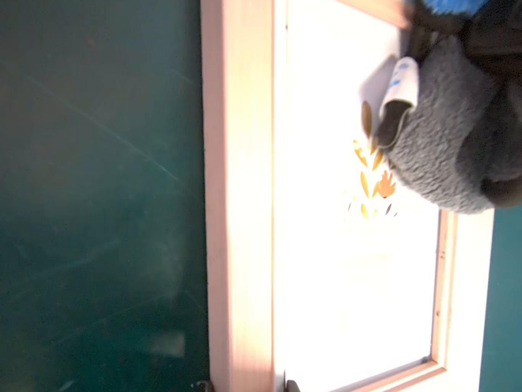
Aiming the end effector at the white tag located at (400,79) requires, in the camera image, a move up.
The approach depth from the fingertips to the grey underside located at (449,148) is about 0.039 metres.
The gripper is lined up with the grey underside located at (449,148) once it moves 0.077 metres right and 0.069 metres up.
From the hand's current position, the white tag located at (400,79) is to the right.
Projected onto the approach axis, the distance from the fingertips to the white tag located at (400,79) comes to 0.056 metres.
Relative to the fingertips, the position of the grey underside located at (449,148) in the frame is higher.
